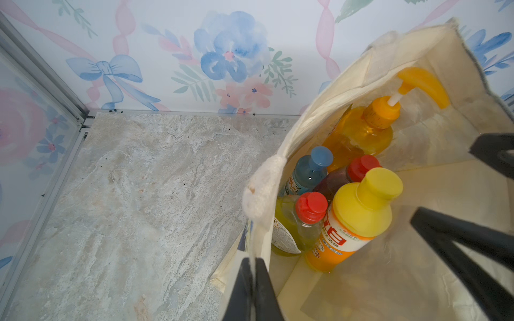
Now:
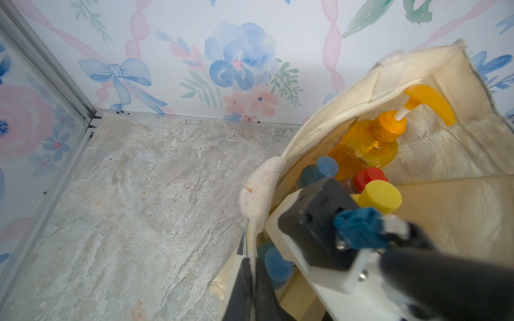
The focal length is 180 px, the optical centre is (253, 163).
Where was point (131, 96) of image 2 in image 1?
[123, 94]
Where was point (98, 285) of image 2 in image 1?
[100, 283]
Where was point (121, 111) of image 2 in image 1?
[114, 110]
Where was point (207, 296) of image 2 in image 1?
[208, 289]
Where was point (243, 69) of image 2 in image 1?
[235, 60]
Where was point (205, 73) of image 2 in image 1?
[196, 66]
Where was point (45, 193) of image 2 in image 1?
[43, 196]
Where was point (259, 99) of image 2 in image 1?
[253, 90]
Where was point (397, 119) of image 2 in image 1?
[390, 104]
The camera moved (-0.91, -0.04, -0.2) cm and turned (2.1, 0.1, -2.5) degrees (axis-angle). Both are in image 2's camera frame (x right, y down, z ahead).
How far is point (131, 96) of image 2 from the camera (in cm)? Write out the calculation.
In image 1: (123, 94)
Lens distortion: small
Corrected for the turn = (123, 94) rotated by (-2.1, -0.1, 2.5) degrees = (127, 96)
Parallax in x = 127 − 131 = -4 px, too small to triangulate
Depth ≈ 45.4 cm
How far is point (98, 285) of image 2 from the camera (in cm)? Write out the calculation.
In image 1: (100, 283)
Lens distortion: small, but non-square pixels can throw off triangulation
Depth ≈ 29.3 cm
